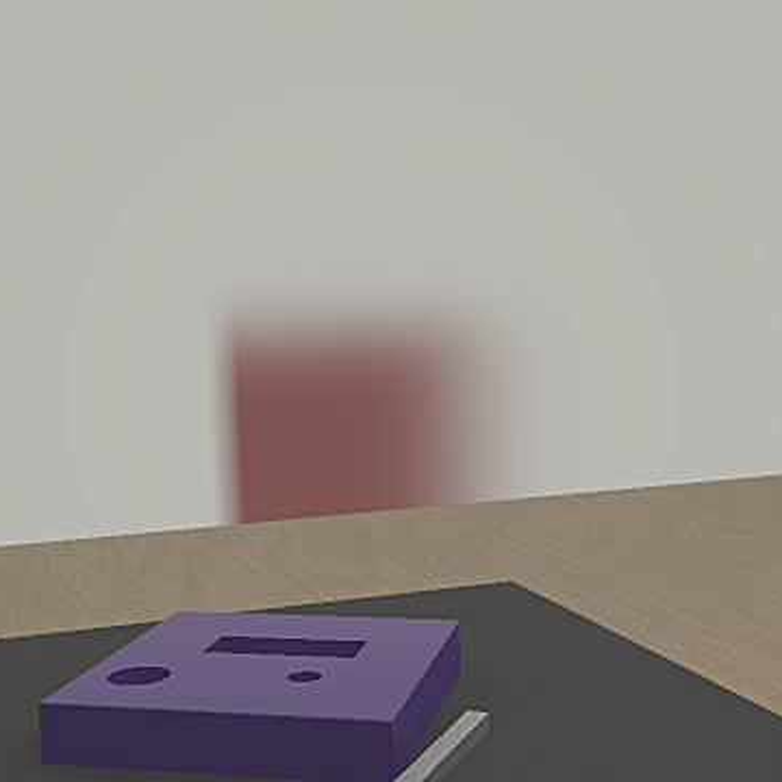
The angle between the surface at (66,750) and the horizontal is 90°.
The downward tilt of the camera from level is 5°.
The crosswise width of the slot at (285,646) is 2.6cm.
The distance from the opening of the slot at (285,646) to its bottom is 0.7cm.
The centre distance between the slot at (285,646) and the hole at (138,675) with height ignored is 6.9cm.
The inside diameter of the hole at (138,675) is 2.6cm.
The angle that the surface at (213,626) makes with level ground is 1°.
